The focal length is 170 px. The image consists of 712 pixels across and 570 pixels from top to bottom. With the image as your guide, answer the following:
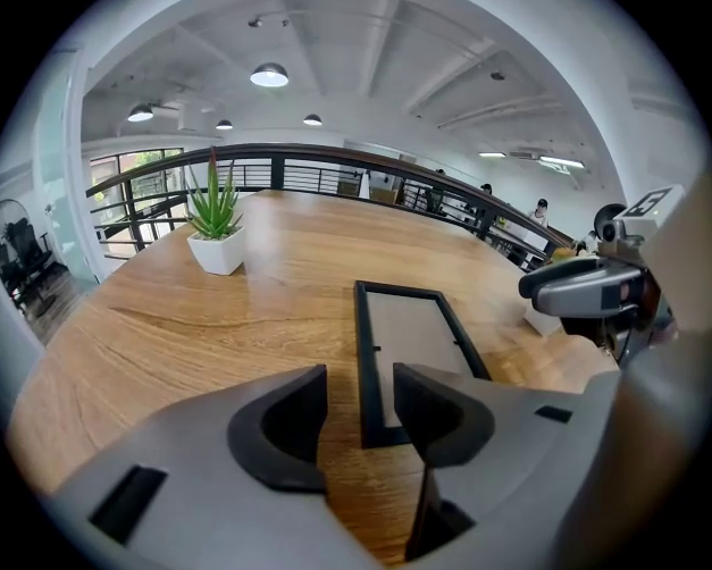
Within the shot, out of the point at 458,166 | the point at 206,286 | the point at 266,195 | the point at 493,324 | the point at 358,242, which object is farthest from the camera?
the point at 458,166

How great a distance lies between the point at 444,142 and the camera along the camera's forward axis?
393.2 centimetres

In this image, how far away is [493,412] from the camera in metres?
0.034

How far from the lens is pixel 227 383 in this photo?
8.9 centimetres

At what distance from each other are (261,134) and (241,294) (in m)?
6.717

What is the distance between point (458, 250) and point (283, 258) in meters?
0.434

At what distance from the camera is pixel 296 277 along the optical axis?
0.195 m

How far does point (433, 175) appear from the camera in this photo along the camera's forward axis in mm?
738

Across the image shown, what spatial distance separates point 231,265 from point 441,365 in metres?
0.237

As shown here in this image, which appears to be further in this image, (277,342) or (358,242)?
(358,242)

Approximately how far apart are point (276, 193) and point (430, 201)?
13.768 ft

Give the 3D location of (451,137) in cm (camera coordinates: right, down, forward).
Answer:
(289.7, -447.2, 379.9)

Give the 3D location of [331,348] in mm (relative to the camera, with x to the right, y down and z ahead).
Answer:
(-20, 50, 131)

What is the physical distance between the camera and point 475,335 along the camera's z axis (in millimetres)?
169

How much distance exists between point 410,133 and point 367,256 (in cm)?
597.1

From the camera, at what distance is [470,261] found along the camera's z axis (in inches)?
14.64

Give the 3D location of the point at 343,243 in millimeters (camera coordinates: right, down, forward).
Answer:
(-22, -74, 300)

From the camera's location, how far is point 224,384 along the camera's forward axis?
0.287ft

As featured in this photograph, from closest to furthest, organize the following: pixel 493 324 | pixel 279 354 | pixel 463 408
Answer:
pixel 463 408, pixel 279 354, pixel 493 324

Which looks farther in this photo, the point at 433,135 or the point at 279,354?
the point at 433,135

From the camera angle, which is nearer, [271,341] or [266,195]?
[271,341]

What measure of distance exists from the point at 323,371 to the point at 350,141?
6.071 metres

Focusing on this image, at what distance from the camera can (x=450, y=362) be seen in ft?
0.417
